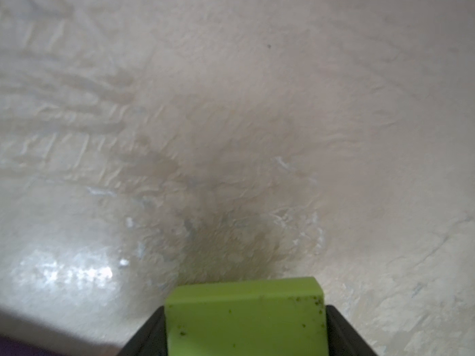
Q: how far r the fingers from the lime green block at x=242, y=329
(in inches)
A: 0.6 inches away.
